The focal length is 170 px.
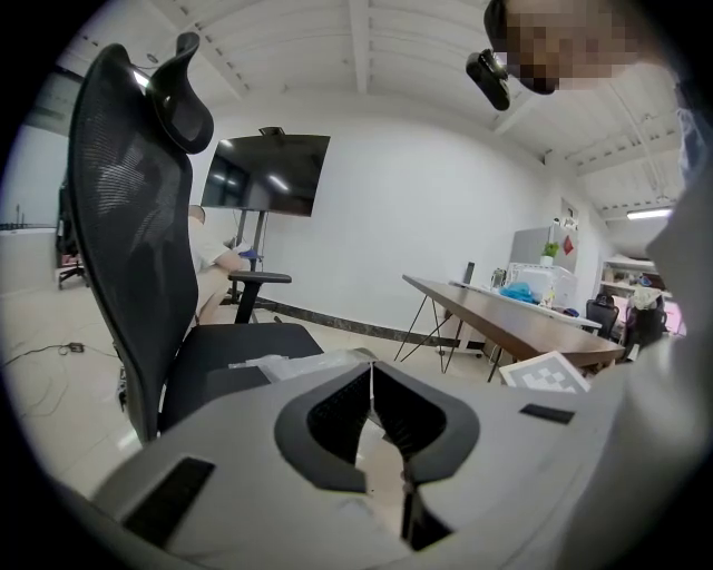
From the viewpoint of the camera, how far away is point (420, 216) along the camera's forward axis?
58.47 inches

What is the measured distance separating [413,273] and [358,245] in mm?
588

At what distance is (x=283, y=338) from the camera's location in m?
0.533

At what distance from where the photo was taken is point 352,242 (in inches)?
60.38

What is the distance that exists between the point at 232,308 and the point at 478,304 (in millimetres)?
1885

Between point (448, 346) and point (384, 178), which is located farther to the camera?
point (448, 346)

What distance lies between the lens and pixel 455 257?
5.020ft

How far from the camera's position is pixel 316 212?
1.499 metres

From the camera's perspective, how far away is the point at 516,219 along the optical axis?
145.1 cm

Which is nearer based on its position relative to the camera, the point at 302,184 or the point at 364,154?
the point at 302,184

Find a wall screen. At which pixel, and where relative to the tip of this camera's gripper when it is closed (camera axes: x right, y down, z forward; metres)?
[265, 175], offset (-0.815, -0.888, 0.983)

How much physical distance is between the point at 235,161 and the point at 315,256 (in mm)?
1149

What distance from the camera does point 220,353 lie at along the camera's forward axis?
1.167 feet

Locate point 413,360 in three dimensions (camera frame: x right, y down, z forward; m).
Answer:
(0.406, 0.700, 1.341)

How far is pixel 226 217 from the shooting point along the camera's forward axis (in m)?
1.500

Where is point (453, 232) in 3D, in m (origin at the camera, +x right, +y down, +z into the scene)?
(0.847, -0.463, 1.496)

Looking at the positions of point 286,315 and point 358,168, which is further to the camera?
point 286,315

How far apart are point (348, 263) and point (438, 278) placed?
0.884 metres
